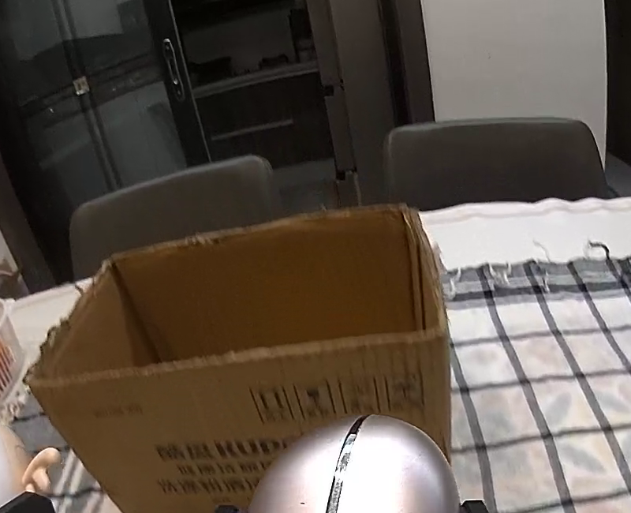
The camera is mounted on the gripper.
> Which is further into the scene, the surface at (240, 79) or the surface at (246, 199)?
surface at (240, 79)
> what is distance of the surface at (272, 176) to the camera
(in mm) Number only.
729
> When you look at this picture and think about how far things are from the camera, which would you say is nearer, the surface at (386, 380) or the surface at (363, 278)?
surface at (386, 380)
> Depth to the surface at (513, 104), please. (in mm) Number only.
1400
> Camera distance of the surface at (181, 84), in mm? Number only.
1487
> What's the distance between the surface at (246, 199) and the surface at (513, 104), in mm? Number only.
1055
